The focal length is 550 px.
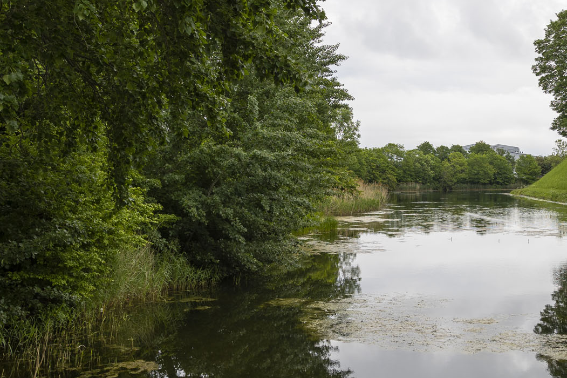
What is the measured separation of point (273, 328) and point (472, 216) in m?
28.1

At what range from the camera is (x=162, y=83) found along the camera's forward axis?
765cm

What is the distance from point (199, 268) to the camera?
15.1m

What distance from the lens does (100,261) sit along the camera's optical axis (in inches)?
388

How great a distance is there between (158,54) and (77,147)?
231cm

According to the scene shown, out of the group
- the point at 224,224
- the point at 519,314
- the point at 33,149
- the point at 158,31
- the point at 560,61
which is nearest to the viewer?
the point at 158,31

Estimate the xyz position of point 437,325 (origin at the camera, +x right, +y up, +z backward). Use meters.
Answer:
(2.99, -2.65, -10.42)

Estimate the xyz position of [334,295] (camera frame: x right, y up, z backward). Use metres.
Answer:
(1.27, -2.58, -13.47)

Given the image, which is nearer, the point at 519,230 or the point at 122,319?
the point at 122,319

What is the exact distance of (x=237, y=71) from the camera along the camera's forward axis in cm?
779

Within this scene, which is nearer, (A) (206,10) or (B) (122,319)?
(A) (206,10)

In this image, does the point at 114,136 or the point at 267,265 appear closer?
the point at 114,136

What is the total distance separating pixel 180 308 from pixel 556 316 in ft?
26.0

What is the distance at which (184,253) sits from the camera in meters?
14.8

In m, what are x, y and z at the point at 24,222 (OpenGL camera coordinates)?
(-3.69, -0.48, -8.84)

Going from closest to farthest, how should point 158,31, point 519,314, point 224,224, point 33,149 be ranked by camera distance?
1. point 158,31
2. point 33,149
3. point 519,314
4. point 224,224

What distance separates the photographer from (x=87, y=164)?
379 inches

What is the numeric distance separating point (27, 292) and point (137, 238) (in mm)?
2479

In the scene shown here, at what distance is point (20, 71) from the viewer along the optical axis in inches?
223

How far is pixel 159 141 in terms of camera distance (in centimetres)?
852

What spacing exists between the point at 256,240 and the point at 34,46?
31.6ft

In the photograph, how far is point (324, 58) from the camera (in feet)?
100

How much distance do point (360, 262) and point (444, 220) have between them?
55.5 feet
